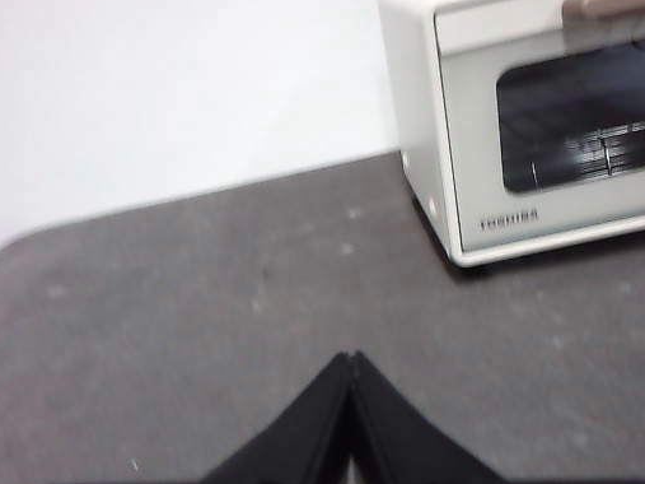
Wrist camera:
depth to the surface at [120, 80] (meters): 0.683
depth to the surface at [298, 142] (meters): 0.727
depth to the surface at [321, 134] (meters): 0.724
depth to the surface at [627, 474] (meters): 0.260
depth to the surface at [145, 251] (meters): 0.615
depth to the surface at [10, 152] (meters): 0.708
